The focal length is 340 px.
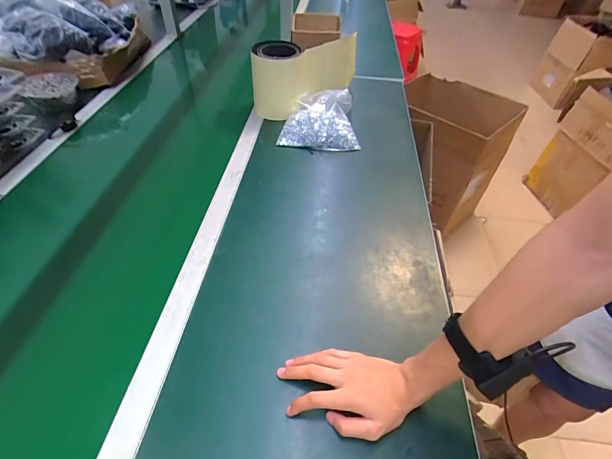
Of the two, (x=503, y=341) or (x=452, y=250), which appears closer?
(x=503, y=341)

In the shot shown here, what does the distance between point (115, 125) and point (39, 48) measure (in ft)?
0.837

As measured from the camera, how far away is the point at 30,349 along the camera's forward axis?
2.861 feet

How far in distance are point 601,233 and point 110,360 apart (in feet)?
3.787

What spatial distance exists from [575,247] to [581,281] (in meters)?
0.029

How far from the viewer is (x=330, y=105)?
83.8 cm

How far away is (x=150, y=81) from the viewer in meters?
1.164

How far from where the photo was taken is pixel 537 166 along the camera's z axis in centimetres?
175.9

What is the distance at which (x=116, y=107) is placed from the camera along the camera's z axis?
1.021 metres

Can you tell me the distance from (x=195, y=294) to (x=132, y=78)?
867 millimetres

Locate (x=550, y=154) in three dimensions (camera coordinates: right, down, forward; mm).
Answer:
(1197, -369, 1663)

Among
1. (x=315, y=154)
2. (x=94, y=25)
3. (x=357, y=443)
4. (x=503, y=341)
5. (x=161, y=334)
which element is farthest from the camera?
(x=94, y=25)

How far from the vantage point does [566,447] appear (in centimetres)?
105.7

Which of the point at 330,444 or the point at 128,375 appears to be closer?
the point at 330,444

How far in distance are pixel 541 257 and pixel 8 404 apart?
117.2 cm

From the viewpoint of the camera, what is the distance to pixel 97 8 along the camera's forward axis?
1.050m

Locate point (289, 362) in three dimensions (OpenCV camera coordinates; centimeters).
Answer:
(-2.2, 17.9, 45.9)

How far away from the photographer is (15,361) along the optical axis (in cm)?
85.6

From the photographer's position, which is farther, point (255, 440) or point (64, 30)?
point (64, 30)

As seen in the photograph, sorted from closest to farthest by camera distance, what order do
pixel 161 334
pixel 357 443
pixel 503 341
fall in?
pixel 503 341
pixel 357 443
pixel 161 334

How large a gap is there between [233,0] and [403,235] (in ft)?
5.784

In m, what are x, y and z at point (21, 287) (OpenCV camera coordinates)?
(-0.683, 0.139, 0.816)

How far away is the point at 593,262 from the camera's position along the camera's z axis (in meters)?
0.269
